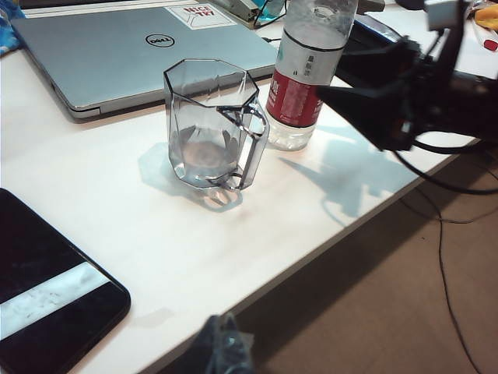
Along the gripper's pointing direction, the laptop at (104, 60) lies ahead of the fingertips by 40.2 cm.
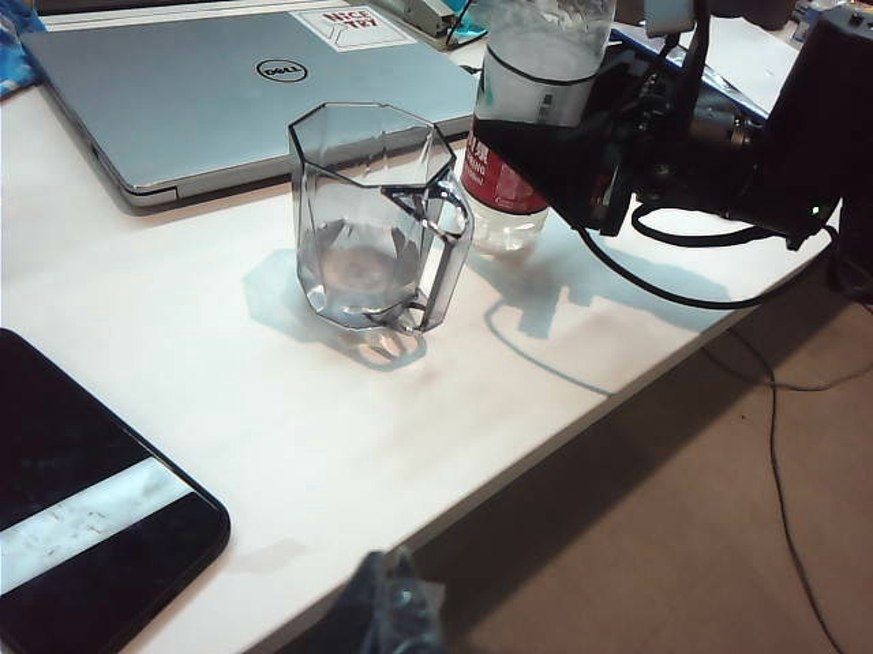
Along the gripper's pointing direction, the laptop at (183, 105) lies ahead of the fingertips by 40.1 cm.
